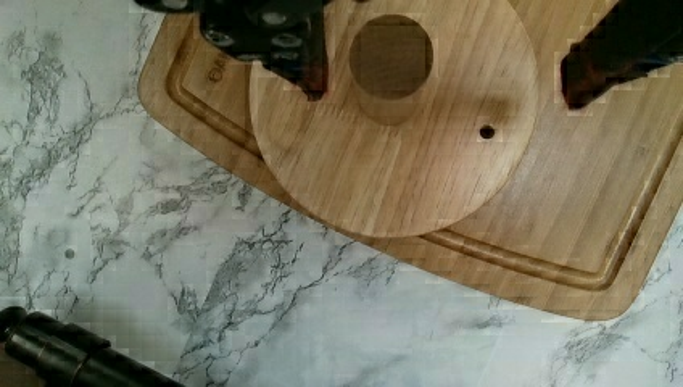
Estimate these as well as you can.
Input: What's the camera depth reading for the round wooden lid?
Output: approx. 24.2 centimetres
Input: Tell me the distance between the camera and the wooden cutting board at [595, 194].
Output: approx. 26.2 centimetres
